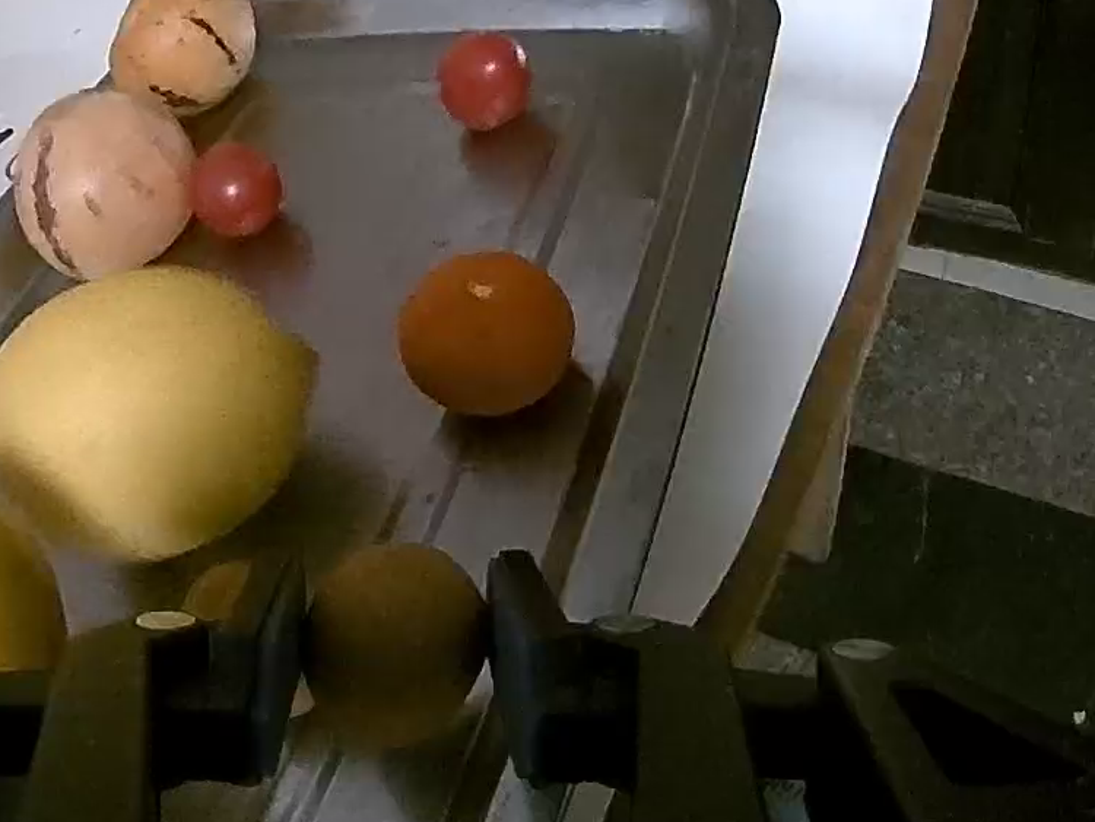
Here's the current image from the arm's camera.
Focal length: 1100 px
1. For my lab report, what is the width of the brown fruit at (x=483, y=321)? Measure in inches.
1.3 inches
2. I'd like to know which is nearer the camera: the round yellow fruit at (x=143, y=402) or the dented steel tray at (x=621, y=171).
the round yellow fruit
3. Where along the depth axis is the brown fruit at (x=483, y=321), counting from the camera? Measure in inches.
8.0 inches
